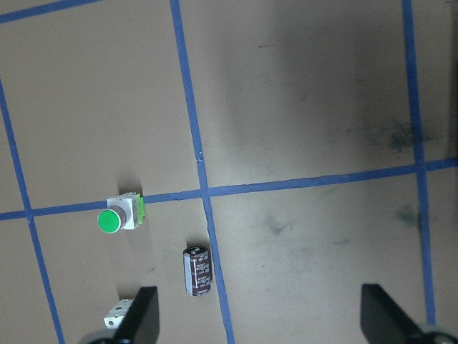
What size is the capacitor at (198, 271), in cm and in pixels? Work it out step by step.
Actual size ≈ 5.6 cm
Opposite edges: (196, 246), (200, 295)
Size in pixels = √((200 − 196)² + (295 − 246)²) = 49 px
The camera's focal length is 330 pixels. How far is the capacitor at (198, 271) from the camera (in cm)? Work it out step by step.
Depth = focal length × actual size / size in pixels = 330 × 5.6 / 49 = 37.7 cm
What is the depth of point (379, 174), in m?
0.366
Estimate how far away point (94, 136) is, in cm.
40.4
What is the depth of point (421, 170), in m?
0.359
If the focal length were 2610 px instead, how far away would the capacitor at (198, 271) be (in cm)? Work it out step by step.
Depth = focal length × actual size / size in pixels = 2610 × 5.6 / 49 = 298.3 cm
